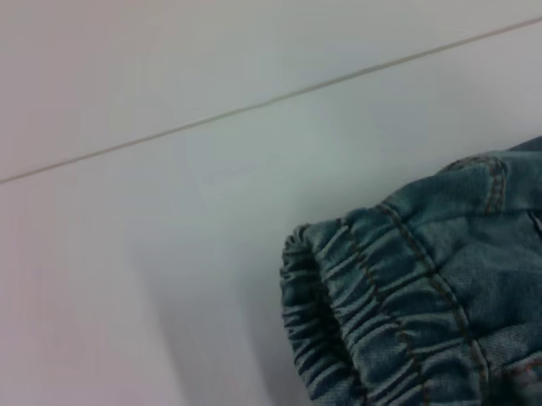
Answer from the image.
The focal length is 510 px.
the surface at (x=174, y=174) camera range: 29.5 cm
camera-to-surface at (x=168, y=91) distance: 33.0 cm
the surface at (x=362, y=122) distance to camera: 31.1 cm
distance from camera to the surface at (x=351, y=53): 34.2 cm
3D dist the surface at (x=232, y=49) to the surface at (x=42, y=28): 13.7 cm
